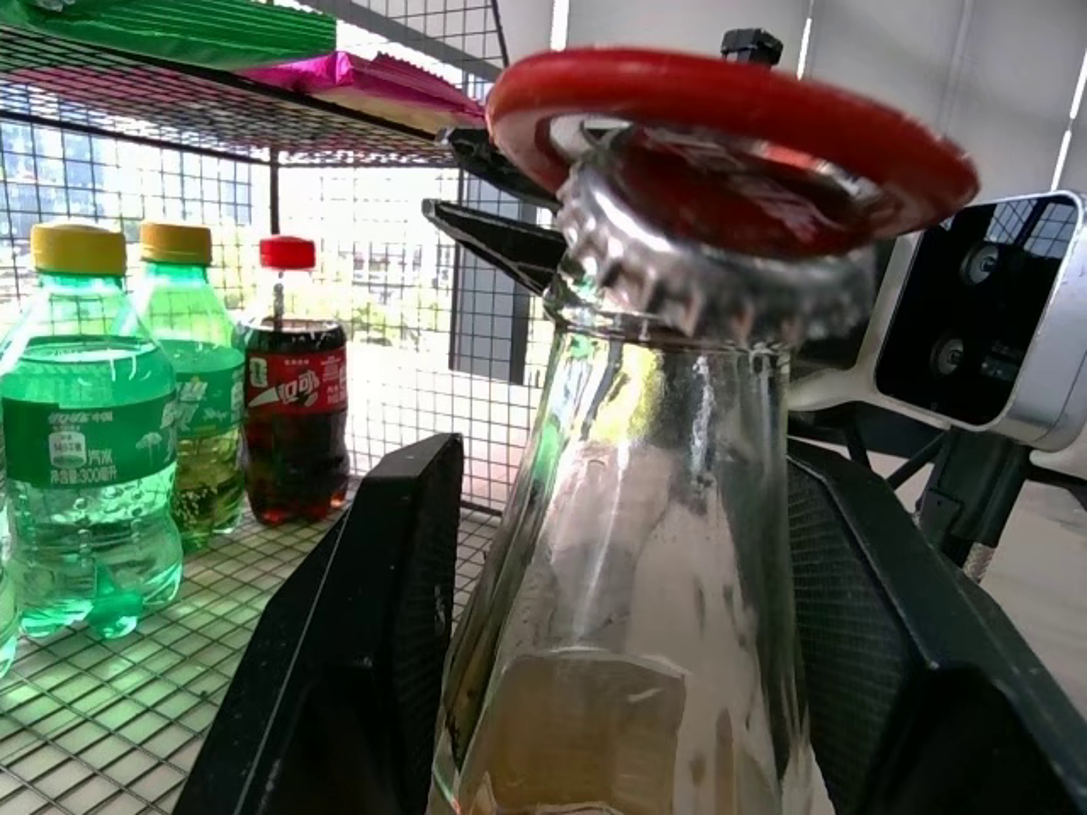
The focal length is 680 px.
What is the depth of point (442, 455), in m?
0.092
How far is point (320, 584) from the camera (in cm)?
6.7
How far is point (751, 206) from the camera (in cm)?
6.8
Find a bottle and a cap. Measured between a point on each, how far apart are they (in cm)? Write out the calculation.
Bottle: pixel (89, 391), depth ≈ 23.9 cm
Cap: pixel (65, 247), depth ≈ 23.7 cm
Difference in the image plane ≈ 5.2 cm
Depth difference = 23.9 - 23.7 = 0.2 cm
Total distance = √(difference in the image plane² + depth difference²) = √(5.2² + 0.2²) = 5.2 cm
